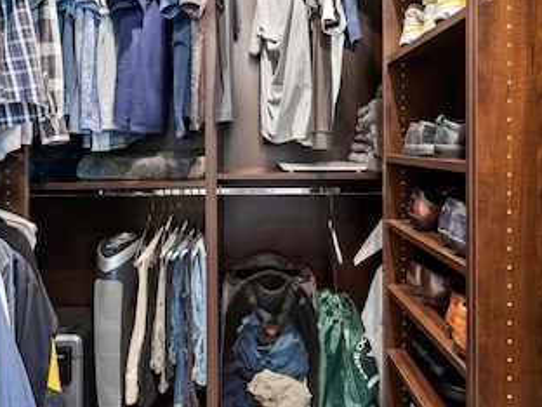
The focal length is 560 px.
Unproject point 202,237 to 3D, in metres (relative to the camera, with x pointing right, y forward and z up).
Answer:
(-0.25, 2.04, -0.12)

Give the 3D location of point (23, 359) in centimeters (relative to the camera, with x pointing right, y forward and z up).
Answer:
(-59, 134, -36)

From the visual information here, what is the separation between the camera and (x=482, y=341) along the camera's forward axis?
1.06 meters

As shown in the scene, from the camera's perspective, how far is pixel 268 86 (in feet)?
6.73

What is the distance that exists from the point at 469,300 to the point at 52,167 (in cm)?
164

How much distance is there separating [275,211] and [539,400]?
1.42 metres

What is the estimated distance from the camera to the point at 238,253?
2391 mm

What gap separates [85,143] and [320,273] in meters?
1.09

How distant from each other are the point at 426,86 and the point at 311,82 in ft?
1.33

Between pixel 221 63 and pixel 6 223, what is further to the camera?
pixel 221 63

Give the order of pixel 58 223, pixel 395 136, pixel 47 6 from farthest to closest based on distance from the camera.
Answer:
pixel 58 223 > pixel 395 136 > pixel 47 6

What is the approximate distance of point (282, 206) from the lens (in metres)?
2.38

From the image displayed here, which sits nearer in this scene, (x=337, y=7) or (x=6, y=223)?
(x=6, y=223)

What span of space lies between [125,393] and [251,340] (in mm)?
467

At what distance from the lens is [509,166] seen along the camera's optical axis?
1043 millimetres

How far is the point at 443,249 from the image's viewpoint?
1.31 meters

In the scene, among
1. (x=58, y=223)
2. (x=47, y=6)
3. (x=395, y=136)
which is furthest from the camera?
(x=58, y=223)

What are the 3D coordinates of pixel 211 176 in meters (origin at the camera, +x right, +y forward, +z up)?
(-0.21, 1.96, 0.10)

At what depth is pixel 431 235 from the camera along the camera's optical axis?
59.8 inches

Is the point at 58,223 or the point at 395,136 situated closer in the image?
the point at 395,136

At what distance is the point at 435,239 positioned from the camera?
1466 mm

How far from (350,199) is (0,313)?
1532 millimetres

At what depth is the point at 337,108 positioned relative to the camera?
93.0 inches
